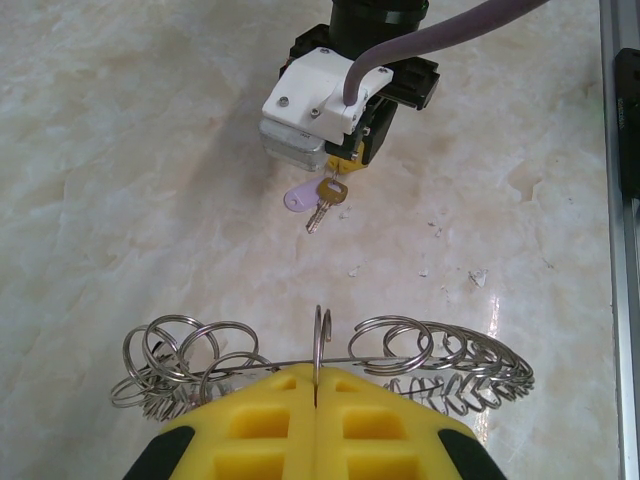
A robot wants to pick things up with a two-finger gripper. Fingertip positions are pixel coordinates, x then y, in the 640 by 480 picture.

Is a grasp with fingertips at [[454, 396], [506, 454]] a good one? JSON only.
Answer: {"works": false, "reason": "misses"}

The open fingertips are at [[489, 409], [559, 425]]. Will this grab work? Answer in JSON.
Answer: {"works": false, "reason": "slips"}

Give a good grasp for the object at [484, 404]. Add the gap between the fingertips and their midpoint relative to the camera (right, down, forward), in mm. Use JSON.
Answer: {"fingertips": [[492, 371], [531, 415]], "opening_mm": 35, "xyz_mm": [133, 100, 261]}

